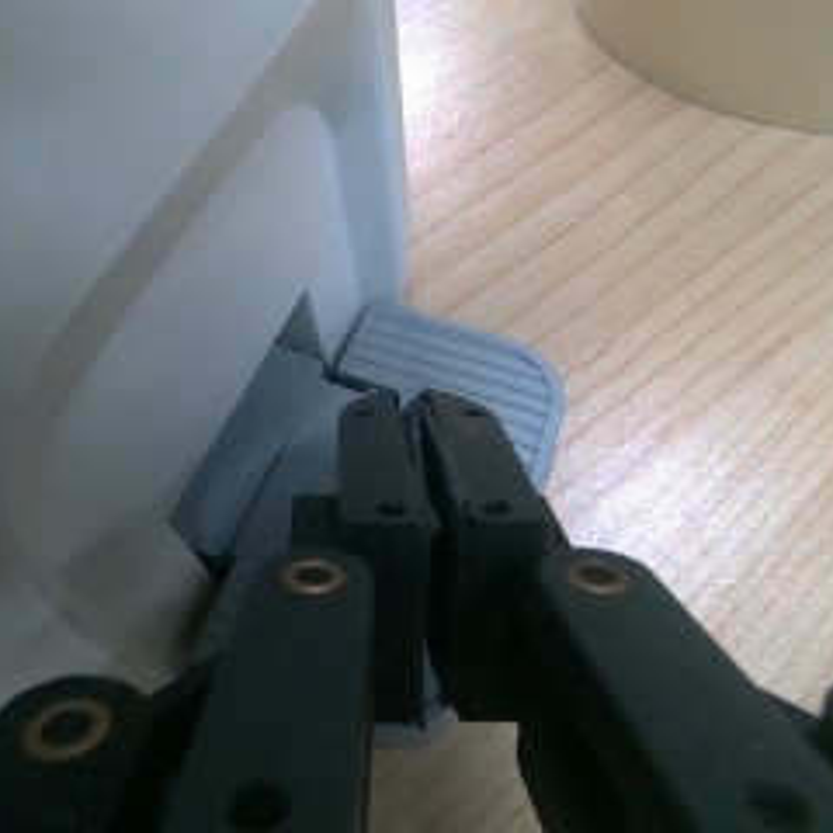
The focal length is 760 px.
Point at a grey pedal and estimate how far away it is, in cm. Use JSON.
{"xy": [456, 369], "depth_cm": 11.6}
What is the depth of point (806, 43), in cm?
14.8
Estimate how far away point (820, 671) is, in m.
0.107
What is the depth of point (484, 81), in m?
0.182
